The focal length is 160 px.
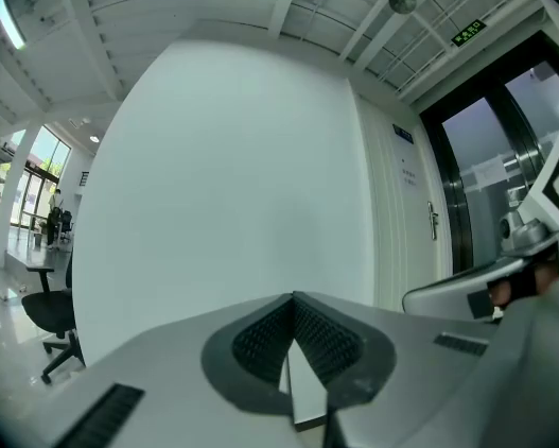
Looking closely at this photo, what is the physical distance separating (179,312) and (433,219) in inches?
74.70

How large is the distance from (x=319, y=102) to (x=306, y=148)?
1.409 ft

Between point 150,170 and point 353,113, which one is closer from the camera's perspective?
point 150,170

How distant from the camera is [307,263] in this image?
0.676 meters

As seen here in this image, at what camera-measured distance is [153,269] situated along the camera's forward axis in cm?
51.7

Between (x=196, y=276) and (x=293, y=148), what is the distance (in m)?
0.714

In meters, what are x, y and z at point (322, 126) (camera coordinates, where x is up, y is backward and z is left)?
(0.576, -0.828, -0.252)

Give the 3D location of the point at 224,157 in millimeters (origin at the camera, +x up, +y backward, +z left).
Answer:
(286, -650, 244)

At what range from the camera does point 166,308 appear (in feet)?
1.658

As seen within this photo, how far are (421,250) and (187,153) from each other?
5.453 ft

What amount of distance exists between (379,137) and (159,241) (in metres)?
1.534

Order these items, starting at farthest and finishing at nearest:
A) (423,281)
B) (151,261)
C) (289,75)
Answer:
1. (423,281)
2. (289,75)
3. (151,261)

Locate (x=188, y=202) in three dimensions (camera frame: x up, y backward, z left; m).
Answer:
(0.081, -0.586, 0.359)

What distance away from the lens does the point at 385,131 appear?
3.529 ft

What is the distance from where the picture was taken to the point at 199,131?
638mm

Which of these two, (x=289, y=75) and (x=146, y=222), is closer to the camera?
(x=146, y=222)

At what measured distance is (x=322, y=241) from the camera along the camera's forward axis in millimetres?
713

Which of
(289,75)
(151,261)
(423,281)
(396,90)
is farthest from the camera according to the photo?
(396,90)

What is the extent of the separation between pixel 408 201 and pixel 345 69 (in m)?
1.366

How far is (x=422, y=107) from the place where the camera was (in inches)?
51.27

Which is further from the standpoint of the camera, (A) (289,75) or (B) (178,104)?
(A) (289,75)

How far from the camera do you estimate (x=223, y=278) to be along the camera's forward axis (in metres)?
0.578

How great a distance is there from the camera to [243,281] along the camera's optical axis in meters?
0.596
